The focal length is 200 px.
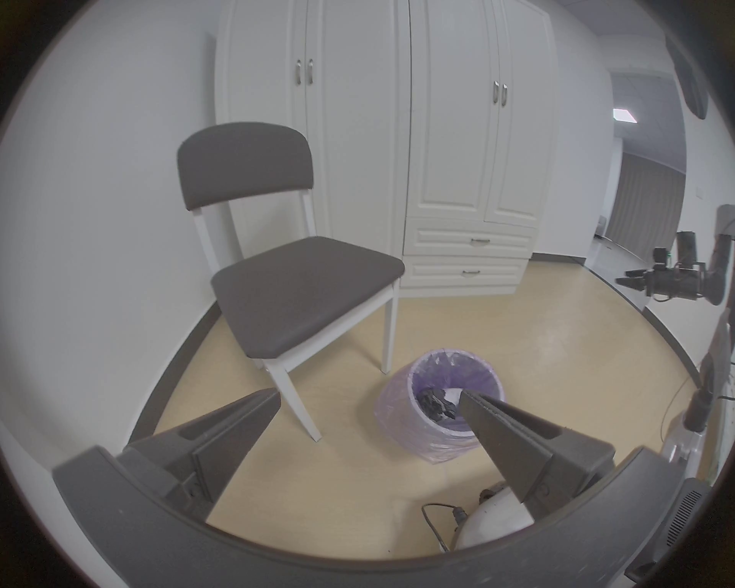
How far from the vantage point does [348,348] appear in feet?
2.65

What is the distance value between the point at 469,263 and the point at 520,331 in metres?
0.44

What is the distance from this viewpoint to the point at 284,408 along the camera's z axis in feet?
1.90

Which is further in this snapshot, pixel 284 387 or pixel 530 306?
pixel 530 306

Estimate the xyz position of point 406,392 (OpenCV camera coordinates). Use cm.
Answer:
(8.6, 21.0, 40.0)

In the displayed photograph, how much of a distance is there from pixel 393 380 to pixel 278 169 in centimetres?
65.2

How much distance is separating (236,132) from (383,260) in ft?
1.67

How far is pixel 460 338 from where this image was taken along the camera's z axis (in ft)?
2.73

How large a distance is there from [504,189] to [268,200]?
107.6cm

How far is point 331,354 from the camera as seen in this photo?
0.78m

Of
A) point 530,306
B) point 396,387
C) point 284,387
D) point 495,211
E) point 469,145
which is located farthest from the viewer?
point 530,306

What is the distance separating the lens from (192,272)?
0.74 m

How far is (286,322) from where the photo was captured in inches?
11.45

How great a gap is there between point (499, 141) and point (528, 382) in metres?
1.03

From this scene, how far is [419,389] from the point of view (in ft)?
1.46

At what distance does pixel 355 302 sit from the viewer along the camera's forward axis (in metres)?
0.35

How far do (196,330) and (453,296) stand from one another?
1371 mm

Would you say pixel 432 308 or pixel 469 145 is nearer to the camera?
pixel 469 145

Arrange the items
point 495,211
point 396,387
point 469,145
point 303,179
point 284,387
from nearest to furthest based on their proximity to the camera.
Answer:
point 284,387 < point 396,387 < point 303,179 < point 469,145 < point 495,211

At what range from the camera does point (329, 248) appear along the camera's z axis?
0.54m

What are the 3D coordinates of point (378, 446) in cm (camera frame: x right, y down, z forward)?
(3.4, 43.7, 48.7)

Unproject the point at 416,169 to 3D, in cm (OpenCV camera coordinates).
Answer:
(20.4, -51.7, 71.6)

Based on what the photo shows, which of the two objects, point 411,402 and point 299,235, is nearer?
point 411,402
